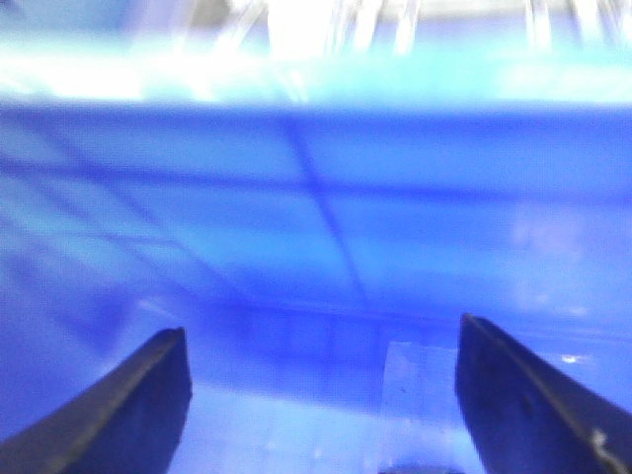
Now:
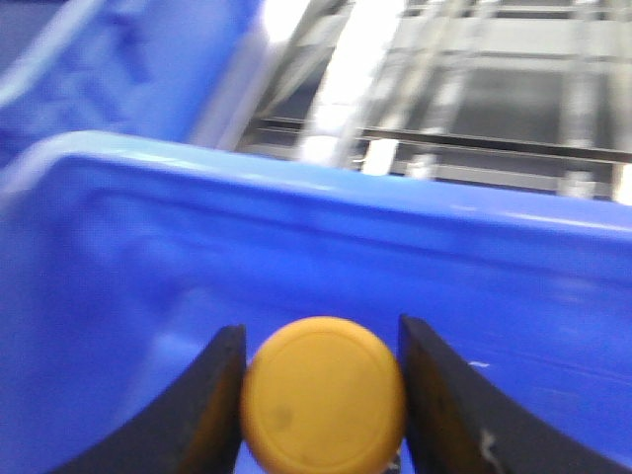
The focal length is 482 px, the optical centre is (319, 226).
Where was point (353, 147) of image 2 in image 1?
hidden
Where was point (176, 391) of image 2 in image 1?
on the gripper
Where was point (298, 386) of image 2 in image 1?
out of view
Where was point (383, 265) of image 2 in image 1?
[438, 231]
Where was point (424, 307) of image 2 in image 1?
[488, 288]
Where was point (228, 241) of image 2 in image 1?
[176, 224]
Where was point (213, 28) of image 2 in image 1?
out of view
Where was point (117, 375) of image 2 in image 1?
hidden
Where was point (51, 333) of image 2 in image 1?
out of view
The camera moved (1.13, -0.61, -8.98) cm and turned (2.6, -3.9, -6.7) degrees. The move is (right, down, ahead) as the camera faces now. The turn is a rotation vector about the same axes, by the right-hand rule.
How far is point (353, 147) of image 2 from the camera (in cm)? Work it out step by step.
In image 1: hidden, so can't triangulate
Estimated depth ≈ 40.4 cm
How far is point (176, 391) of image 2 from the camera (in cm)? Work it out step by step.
In image 1: it moves with the camera, so can't triangulate
Estimated depth ≈ 8.5 cm
